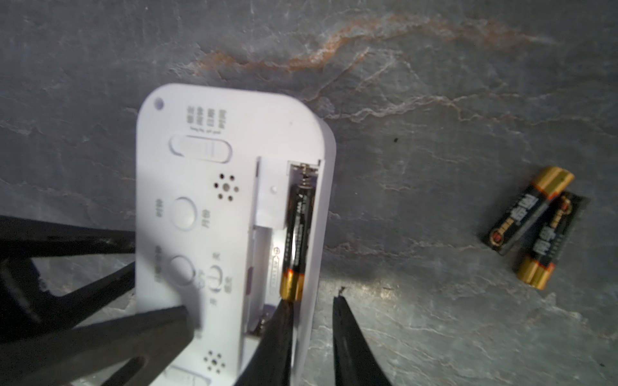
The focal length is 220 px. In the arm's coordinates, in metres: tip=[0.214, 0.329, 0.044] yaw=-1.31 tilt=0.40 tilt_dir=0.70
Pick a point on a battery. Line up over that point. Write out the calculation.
Battery: pixel (533, 203)
Going straight down, the gripper lands at: (312, 311)
Offset right in the picture ≈ 0.096 m
Offset up in the picture ≈ 0.045 m
Picture right, in the arm's axes = (cos(yaw), sin(yaw)) = (cos(-1.31), sin(-1.31)) = (0.258, -0.966)
Picture up, in the arm's axes = (-sin(yaw), cos(yaw)) = (0.966, 0.258)
Move = offset right · picture right + offset up · picture up = 0.096 · (0.258, -0.966) + 0.045 · (0.966, 0.258) = (0.068, -0.081) m
Goal = tip + move = (0.214, 0.329) + (0.068, -0.081) = (0.282, 0.248) m
Distance to move = √(0.068² + (-0.081)²) = 0.106 m
Already lined up (within 0.02 m)? 0.106 ≥ 0.02, so no
